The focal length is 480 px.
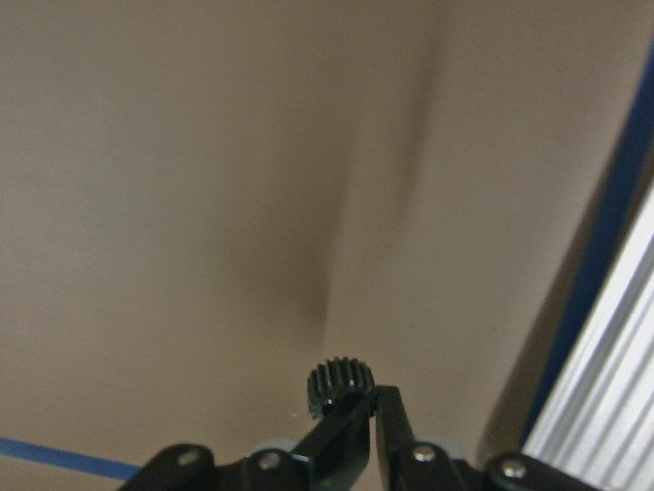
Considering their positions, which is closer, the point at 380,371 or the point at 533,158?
the point at 533,158

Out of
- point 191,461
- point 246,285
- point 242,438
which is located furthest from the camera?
point 242,438

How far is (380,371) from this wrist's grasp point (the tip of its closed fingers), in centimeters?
3.6

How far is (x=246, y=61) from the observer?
0.532 ft

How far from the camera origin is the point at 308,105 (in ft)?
0.54

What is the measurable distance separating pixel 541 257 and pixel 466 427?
0.256ft

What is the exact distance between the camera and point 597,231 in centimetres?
17.1

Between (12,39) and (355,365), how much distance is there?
0.536 feet

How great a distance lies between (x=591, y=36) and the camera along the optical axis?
153 millimetres

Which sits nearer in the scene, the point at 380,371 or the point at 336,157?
the point at 336,157

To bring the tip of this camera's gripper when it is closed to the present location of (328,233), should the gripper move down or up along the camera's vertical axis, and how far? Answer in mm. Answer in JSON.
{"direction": "up", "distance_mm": 62}

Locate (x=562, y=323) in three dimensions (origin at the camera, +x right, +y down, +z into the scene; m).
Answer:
(0.090, 0.030, 0.183)

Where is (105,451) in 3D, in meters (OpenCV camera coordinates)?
(-0.103, 0.095, 0.217)

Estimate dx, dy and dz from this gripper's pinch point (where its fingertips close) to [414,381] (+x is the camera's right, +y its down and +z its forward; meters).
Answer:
(0.023, -0.002, 0.034)

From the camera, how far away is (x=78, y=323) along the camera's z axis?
0.20 m

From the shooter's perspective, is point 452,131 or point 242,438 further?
point 242,438

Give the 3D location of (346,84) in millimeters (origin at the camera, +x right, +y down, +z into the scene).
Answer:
(6, -55, 162)

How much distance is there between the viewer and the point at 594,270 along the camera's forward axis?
0.17 meters

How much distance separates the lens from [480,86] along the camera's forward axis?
0.16 meters

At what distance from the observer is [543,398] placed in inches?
7.57

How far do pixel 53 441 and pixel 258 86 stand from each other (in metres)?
0.19

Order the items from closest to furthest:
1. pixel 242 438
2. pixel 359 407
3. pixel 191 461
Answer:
pixel 191 461, pixel 359 407, pixel 242 438

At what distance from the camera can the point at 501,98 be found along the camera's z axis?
160 mm

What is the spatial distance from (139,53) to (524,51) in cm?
13.0

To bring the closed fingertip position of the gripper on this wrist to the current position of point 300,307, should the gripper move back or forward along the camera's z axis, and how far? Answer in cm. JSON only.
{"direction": "forward", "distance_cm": 2.8}

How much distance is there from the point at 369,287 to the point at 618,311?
3.71 inches

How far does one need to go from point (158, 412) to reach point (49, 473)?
0.229 ft
